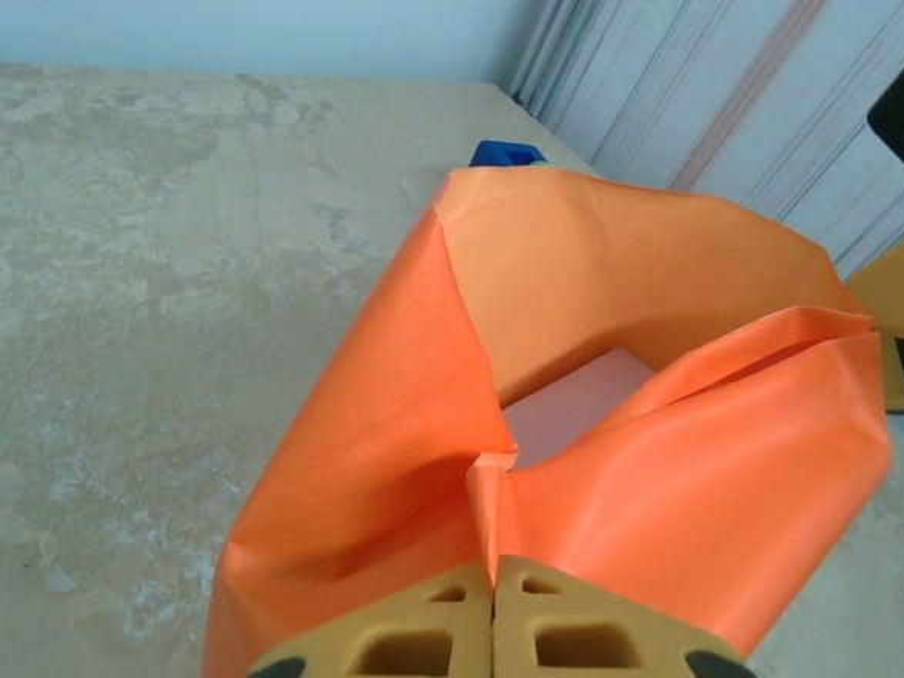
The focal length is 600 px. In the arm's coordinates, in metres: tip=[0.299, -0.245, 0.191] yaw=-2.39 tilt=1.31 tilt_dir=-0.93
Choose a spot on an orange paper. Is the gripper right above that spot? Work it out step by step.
Orange paper: at (703, 500)
Spot straight below the gripper: (491, 585)
Error right in the image ~ 0.046 m
Error up in the image ~ 0.028 m
Image right, in the arm's axes = (cos(yaw), sin(yaw)) = (cos(-2.39), sin(-2.39)) = (-0.731, -0.683)
Image up, in the arm's axes = (-sin(yaw), cos(yaw)) = (0.683, -0.731)
Move = error right * image right + error up * image up = 0.046 * (-0.731, -0.683) + 0.028 * (0.683, -0.731) = (-0.015, -0.052) m
Goal = tip + move = (0.299, -0.245) + (-0.015, -0.052) = (0.284, -0.297) m
Distance to move = sqrt((-0.015)**2 + (-0.052)**2) = 0.054 m
Lined up (within 0.02 m)? 0.054 >= 0.02, so no
